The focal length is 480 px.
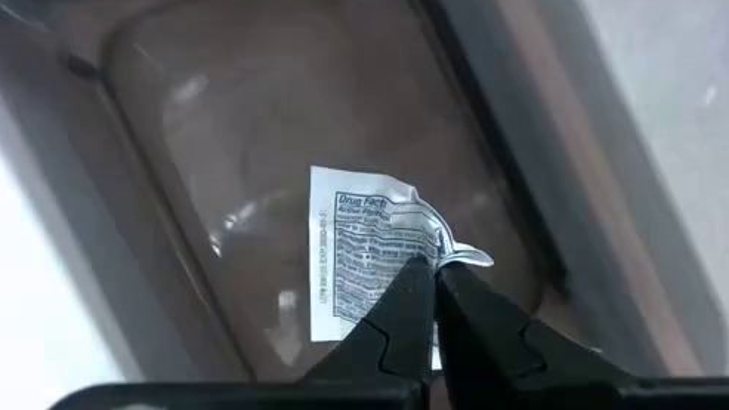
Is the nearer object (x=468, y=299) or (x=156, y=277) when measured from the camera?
(x=468, y=299)

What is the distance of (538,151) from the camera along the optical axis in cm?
17.7

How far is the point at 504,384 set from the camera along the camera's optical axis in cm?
6.0

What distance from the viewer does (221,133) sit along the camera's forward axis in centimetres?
18.5

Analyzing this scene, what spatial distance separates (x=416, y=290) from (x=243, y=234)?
0.114 metres

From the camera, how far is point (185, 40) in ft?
0.604

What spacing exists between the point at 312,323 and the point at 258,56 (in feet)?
0.343

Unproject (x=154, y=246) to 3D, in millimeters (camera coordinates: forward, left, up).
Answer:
(181, 77, -15)

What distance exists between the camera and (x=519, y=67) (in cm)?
17.3

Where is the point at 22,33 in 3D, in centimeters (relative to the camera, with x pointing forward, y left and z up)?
(17.7, 12.1, 6.1)

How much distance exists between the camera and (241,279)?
0.185m

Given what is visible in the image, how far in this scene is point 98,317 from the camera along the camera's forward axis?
0.183 m

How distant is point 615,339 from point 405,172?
10.6 centimetres

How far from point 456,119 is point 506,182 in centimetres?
3.3

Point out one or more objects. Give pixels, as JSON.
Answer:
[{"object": "packet", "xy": [363, 252]}]

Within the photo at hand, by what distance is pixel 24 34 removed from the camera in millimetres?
177

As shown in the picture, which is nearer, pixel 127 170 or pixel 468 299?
pixel 468 299
